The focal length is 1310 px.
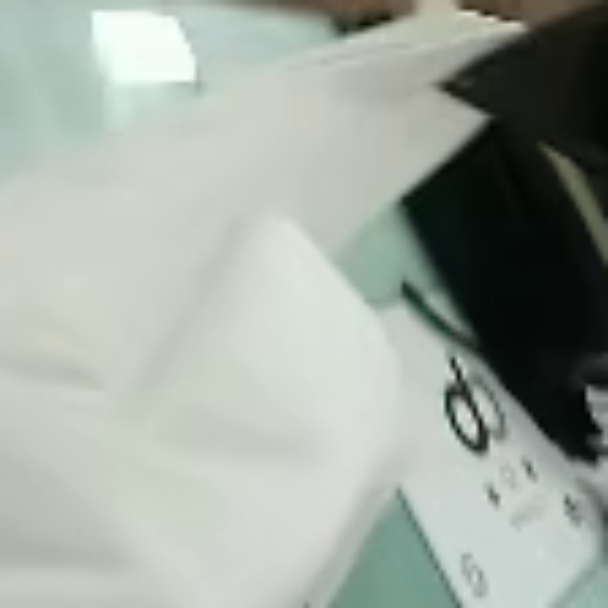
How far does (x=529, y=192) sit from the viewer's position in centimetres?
106.5

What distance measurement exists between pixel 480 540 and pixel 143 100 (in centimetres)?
39.3

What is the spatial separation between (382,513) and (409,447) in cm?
8.2

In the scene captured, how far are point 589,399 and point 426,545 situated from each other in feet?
1.185

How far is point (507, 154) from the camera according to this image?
106.2 cm

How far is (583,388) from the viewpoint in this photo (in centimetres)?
114.4

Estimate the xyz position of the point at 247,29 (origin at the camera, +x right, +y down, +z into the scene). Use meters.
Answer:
(-0.043, -0.206, 1.001)

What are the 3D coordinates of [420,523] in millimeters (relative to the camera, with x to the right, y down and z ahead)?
(80, 151, 892)

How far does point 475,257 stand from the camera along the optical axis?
3.635 ft

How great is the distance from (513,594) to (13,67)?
51.0 cm

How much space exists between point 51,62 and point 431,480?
39.2 cm

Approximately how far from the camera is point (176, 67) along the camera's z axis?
35.22 inches

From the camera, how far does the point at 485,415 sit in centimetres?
105.0

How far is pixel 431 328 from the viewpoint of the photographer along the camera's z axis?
3.431 ft

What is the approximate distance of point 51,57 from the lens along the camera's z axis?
0.784 metres

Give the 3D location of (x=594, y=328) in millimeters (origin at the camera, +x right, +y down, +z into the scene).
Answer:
(238, 21, 1086)

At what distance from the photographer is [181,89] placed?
88.3 centimetres
